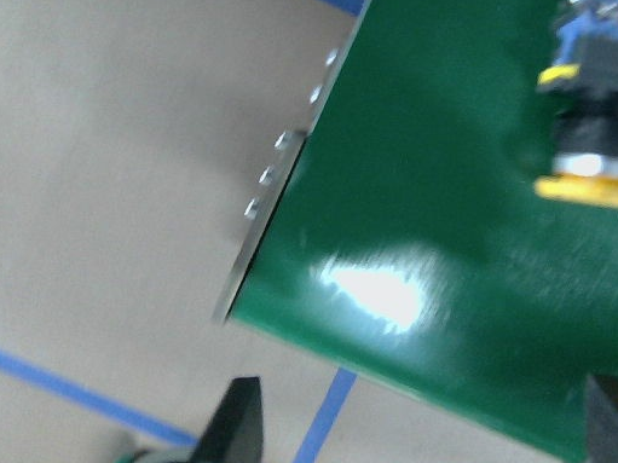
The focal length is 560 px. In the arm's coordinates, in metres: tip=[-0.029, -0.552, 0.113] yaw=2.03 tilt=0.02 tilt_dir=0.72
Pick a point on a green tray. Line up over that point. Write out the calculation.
Green tray: pixel (413, 261)
Where the gripper would land: (415, 323)
Gap right in the image ≈ -0.001 m
Gap up in the image ≈ 0.023 m
Image right, in the arm's axes = (cos(yaw), sin(yaw)) = (cos(2.03), sin(2.03)) = (-0.443, 0.896)
Image up, in the arm's axes = (-sin(yaw), cos(yaw)) = (-0.896, -0.443)
Move = gap right * image right + gap up * image up = -0.001 * (-0.443, 0.896) + 0.023 * (-0.896, -0.443) = (-0.020, -0.011) m
New position = tip + move = (-0.029, -0.552) + (-0.020, -0.011) = (-0.049, -0.563) m
Distance to move = sqrt((-0.020)^2 + (-0.011)^2) = 0.023 m
Lined up before the move (within 0.02 m)? 0.023 >= 0.02, so no
